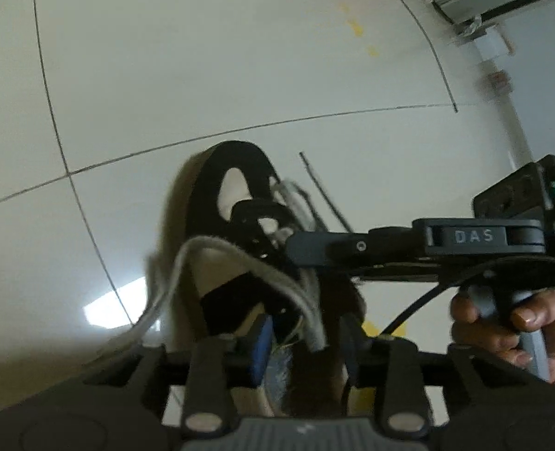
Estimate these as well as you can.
(1) nearer the camera? the point at (119, 195) or the point at (42, 361)
Solution: It's the point at (42, 361).
(2) please estimate depth for the shoe at (248, 290)
Solution: Somewhere near 21.8 cm.
(3) i need the depth for the point at (289, 89)
Solution: That's 40.7 cm.
(4) Estimate how far from the lens the point at (43, 118) is.
Solution: I'd estimate 20.5 cm.
